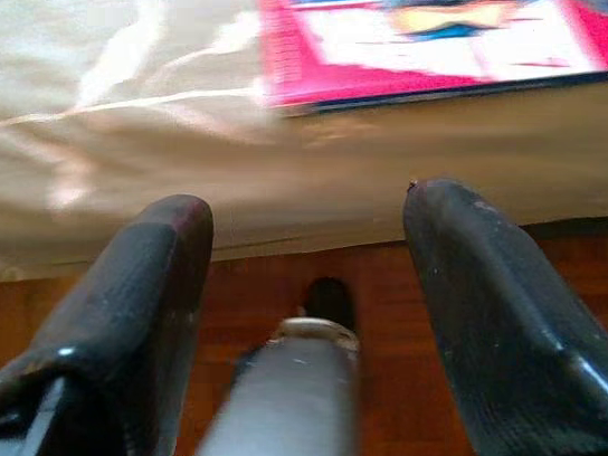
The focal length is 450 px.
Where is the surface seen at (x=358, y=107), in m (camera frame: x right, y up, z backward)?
(0.027, 0.061, -0.226)

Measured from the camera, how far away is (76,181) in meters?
0.256

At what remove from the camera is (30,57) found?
0.238 metres

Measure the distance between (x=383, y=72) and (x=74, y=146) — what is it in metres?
0.173

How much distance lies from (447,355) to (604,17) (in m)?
0.218

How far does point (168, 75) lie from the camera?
23.4 cm

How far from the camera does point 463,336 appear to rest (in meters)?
0.073

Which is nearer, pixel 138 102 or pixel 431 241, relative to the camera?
pixel 431 241

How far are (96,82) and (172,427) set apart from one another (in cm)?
21.9

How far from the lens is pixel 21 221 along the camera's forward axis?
0.906 ft

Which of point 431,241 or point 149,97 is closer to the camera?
point 431,241

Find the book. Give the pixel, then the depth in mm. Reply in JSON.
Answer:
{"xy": [448, 29], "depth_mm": 220}

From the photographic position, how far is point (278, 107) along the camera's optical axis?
231mm

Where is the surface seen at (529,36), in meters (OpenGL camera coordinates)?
(0.109, 0.093, -0.216)

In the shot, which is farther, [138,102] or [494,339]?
[138,102]

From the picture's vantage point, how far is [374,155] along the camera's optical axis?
9.54 inches

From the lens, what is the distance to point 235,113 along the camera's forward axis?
23.5 cm

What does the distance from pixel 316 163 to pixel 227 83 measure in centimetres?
6.3
